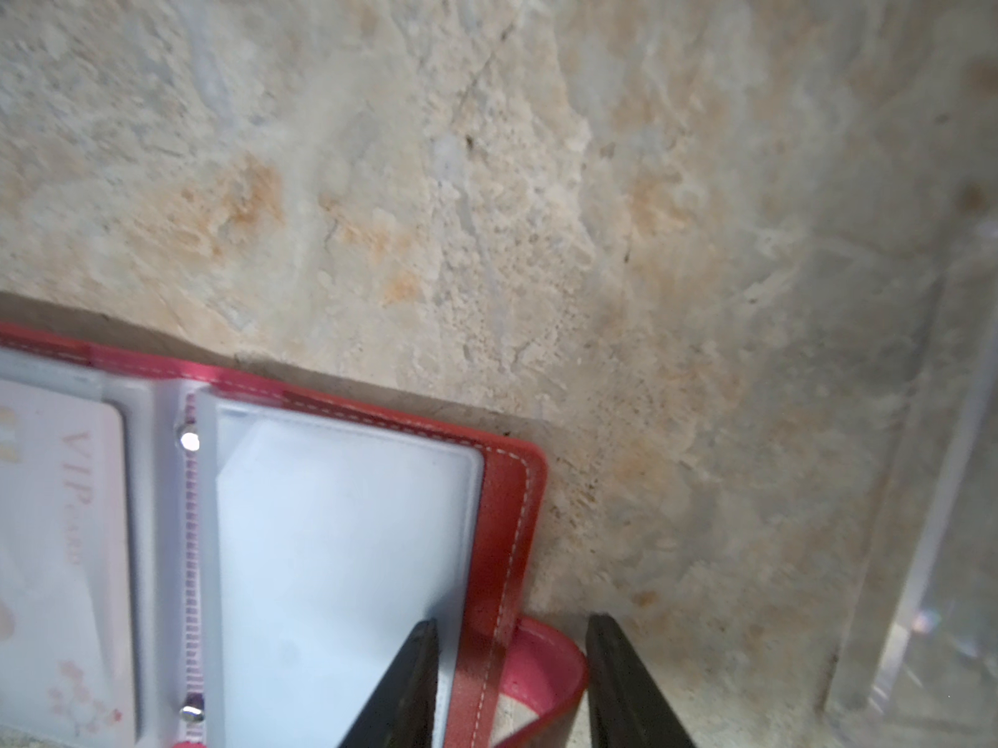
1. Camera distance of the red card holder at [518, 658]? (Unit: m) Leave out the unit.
0.102
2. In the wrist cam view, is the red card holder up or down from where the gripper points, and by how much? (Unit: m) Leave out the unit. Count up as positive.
-0.010
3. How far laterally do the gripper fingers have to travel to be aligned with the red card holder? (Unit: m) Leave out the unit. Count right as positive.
0.003
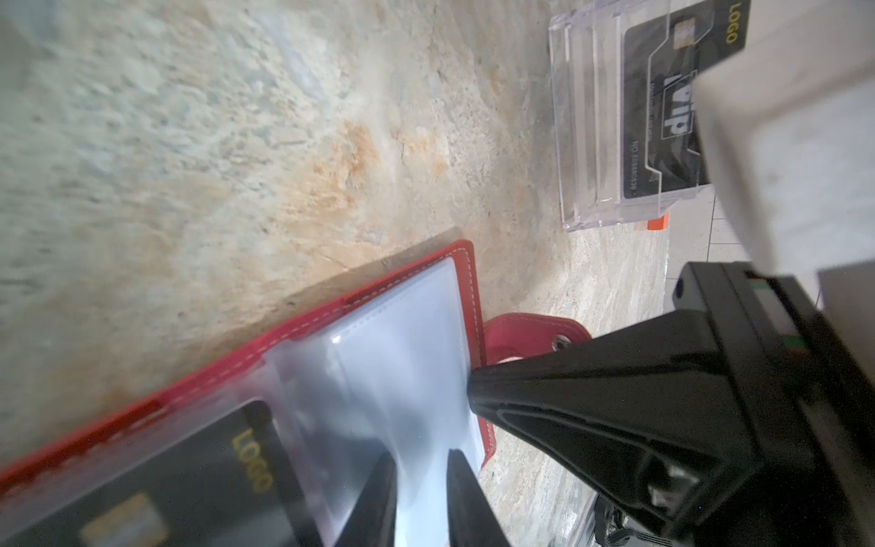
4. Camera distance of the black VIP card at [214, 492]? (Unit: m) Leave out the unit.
0.066
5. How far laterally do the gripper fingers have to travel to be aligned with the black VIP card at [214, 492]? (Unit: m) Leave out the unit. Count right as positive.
-0.045
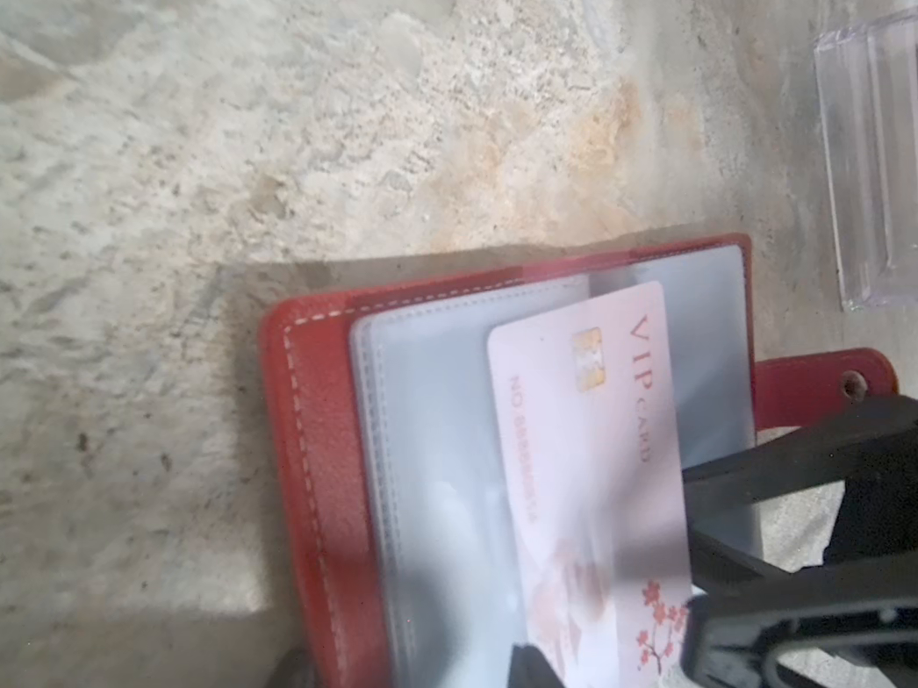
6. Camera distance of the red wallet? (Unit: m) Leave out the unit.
0.168
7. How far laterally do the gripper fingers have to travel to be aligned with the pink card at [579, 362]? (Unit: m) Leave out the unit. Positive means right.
0.036
